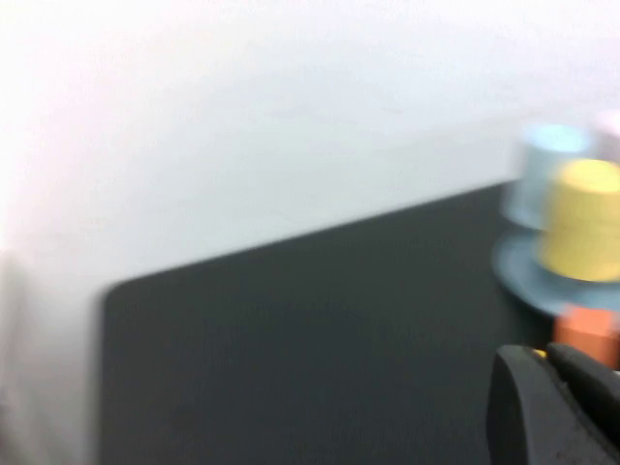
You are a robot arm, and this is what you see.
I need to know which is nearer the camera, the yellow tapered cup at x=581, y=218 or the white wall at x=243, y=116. The yellow tapered cup is in front.
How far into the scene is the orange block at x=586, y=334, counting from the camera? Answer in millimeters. About 505 mm.
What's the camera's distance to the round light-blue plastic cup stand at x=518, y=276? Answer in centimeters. Close to 61.1 cm.
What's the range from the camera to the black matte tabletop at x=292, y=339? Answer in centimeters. About 55.6 cm from the camera.
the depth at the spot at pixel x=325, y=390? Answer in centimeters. Looks like 50.2 cm.
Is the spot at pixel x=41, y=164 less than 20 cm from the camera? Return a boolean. false
